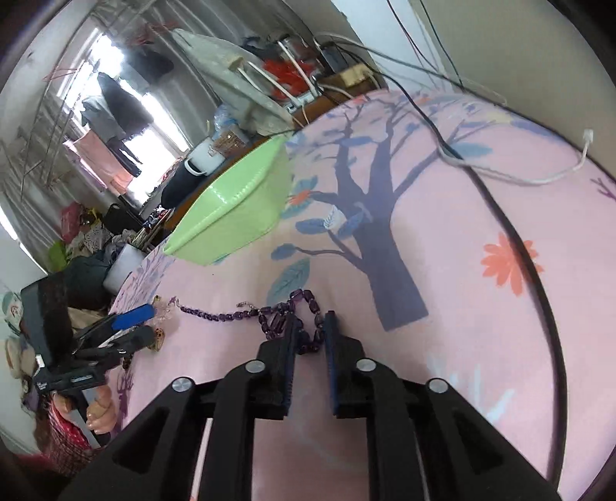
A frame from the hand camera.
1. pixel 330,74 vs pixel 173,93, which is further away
Pixel 173,93.
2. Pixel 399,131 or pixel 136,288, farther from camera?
Pixel 136,288.
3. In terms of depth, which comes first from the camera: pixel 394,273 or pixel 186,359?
Pixel 394,273.
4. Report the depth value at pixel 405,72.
12.6 inches.
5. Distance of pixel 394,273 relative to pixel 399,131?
7.1 inches.
